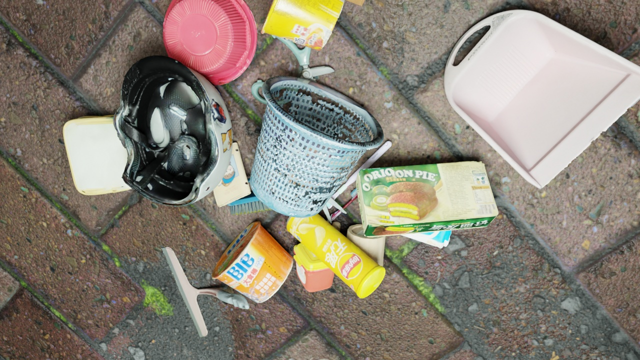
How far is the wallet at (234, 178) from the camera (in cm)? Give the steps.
Opposite edges: (232, 142), (248, 195)
True size across the view ~ 11.4 cm
Apparent size = sqrt((248 - 232)**2 + (195 - 142)**2) = 55 px
Focal length ~ 460 px
Distance from the camera = focal length * true size / apparent size = 460 * 11.4 / 55 = 95.3 cm
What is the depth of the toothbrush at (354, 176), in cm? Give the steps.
Opposite edges: (388, 140), (334, 206)
True size across the view ~ 17.3 cm
Apparent size = sqrt((388 - 334)**2 + (206 - 140)**2) = 85 px
Distance from the camera = focal length * true size / apparent size = 460 * 17.3 / 85 = 93.6 cm
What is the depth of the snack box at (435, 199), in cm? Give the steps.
Opposite edges: (358, 203), (492, 192)
True size across the view ~ 24.7 cm
Apparent size = sqrt((492 - 358)**2 + (203 - 192)**2) = 134 px
Distance from the camera = focal length * true size / apparent size = 460 * 24.7 / 134 = 84.8 cm
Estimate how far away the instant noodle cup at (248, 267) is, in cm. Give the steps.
Opposite edges: (259, 222), (215, 279)
True size across the view ~ 15.2 cm
Apparent size = sqrt((259 - 215)**2 + (279 - 222)**2) = 72 px
Distance from the camera = focal length * true size / apparent size = 460 * 15.2 / 72 = 97.1 cm
